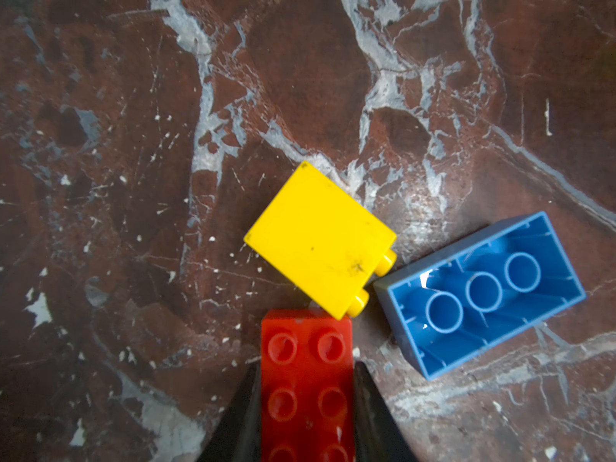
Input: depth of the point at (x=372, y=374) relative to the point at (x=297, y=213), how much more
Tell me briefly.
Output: That's about 0.025 m.
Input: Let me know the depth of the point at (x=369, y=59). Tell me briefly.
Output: Its depth is about 0.123 m.
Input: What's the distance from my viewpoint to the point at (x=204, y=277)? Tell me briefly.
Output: It's 0.111 m away.
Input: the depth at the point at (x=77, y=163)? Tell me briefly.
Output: Roughly 0.114 m from the viewpoint.
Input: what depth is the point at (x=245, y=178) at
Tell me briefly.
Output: I'd estimate 0.116 m.
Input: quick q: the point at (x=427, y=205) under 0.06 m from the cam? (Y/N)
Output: N.
